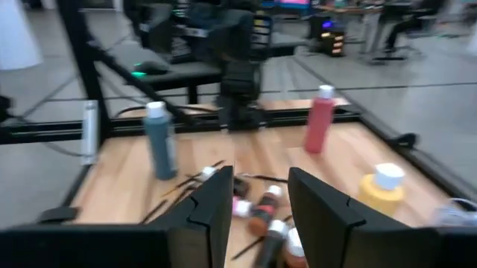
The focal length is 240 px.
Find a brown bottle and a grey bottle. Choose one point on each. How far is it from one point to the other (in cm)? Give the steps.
Brown bottle: pixel (264, 211), depth ≈ 40.0 cm
Grey bottle: pixel (158, 126), depth ≈ 43.6 cm
Offset across the image ≈ 23.5 cm
Depth offset = 43.6 - 40.0 = 3.6 cm
Total distance = √(offset across the image² + depth offset²) = √(23.5² + 3.6²) = 23.8 cm
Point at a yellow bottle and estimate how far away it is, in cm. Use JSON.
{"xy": [381, 190], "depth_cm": 29.8}
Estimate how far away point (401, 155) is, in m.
0.595
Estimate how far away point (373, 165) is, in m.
0.565
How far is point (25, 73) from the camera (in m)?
3.396
